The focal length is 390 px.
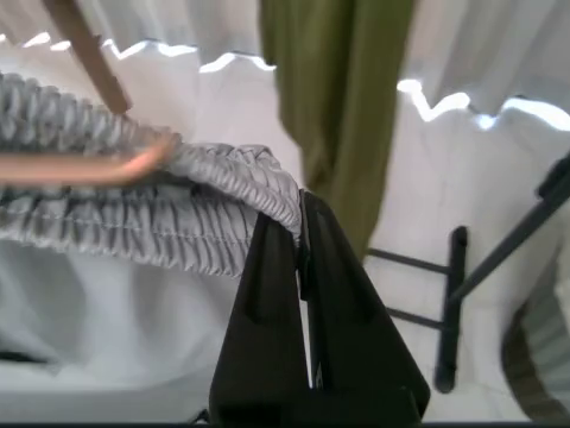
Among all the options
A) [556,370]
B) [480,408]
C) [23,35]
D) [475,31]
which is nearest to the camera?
[556,370]

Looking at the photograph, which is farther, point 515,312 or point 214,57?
point 214,57

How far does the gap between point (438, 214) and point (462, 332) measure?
314 millimetres

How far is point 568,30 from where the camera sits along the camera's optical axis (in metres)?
1.005

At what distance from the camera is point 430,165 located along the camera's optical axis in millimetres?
1155

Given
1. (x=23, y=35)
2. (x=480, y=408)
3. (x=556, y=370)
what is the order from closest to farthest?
1. (x=556, y=370)
2. (x=480, y=408)
3. (x=23, y=35)

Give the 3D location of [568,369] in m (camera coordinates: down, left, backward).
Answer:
(0.242, -0.440, -0.616)

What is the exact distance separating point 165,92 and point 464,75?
1.010 m

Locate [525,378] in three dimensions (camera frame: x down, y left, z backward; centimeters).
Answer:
(31.7, -46.2, -76.0)

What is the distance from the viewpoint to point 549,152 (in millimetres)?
1154

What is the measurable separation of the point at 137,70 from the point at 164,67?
0.111 metres

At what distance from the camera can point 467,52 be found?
1.123 meters

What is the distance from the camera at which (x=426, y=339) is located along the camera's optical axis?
2.953ft

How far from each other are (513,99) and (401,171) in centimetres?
43.9

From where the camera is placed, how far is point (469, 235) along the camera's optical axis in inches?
40.13

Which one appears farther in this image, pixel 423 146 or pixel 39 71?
pixel 39 71

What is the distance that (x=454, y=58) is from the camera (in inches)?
45.02

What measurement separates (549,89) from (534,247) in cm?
50.7

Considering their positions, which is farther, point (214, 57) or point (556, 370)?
point (214, 57)

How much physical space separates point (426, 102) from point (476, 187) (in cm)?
34.7

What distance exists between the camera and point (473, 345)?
0.888 m

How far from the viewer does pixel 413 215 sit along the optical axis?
1068 mm

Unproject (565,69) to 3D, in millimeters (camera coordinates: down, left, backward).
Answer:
(-400, -777, -1096)
